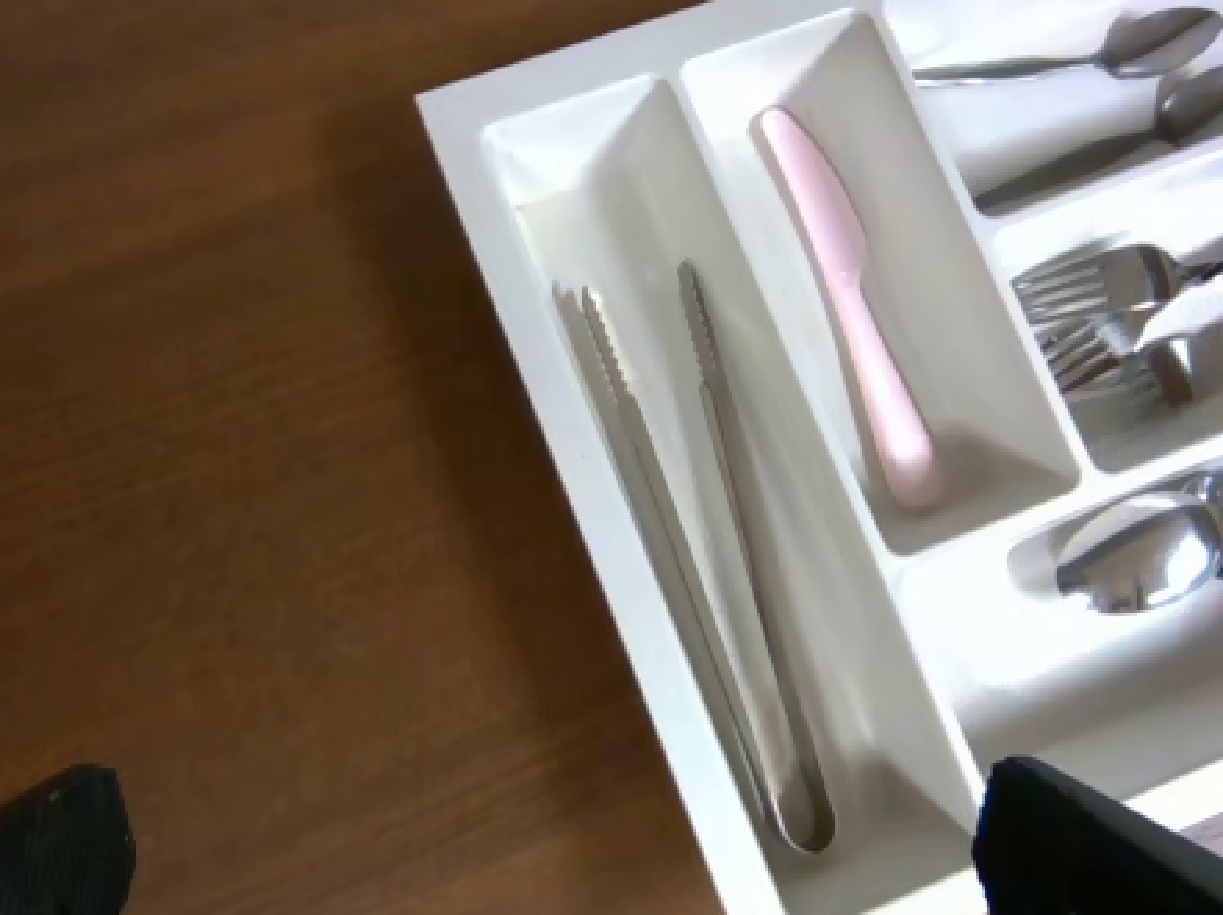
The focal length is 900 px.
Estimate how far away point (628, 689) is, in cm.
34.8
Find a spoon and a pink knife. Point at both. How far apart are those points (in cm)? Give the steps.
Spoon: pixel (1163, 37), depth: about 38.2 cm
Pink knife: pixel (819, 195), depth: about 37.2 cm
Offset across the image: about 16.8 cm
Depth offset = 38.2 - 37.2 = 1.0 cm
Distance = sqrt(offset across the image^2 + depth offset^2) = sqrt(16.8^2 + 1.0^2) = 16.8 cm
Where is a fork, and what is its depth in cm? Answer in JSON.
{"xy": [1132, 278], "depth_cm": 36.4}
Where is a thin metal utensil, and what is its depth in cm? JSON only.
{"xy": [775, 744], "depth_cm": 34.1}
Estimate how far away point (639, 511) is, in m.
0.354
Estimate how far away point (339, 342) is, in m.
0.365
